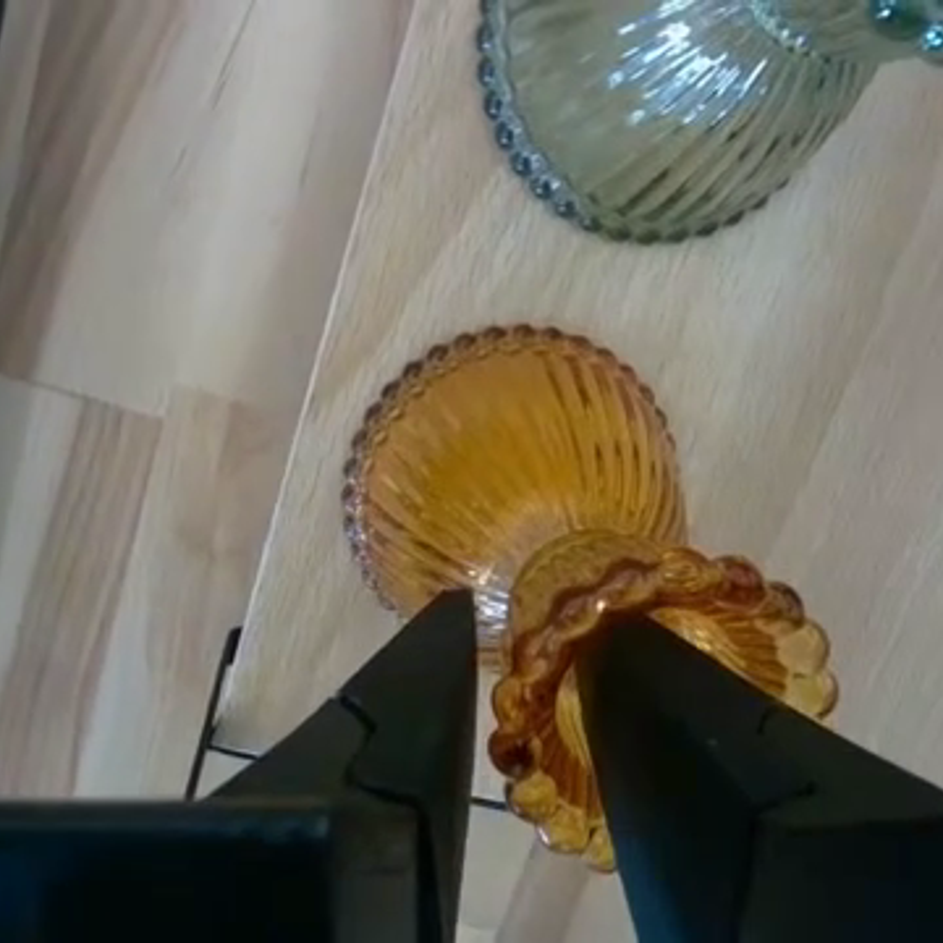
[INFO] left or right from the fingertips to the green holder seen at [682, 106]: Right
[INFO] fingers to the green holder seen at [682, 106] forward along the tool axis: 0.071 m
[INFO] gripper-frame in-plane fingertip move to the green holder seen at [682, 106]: Right by 0.031 m, up by 0.067 m
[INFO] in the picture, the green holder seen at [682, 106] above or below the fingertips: Above
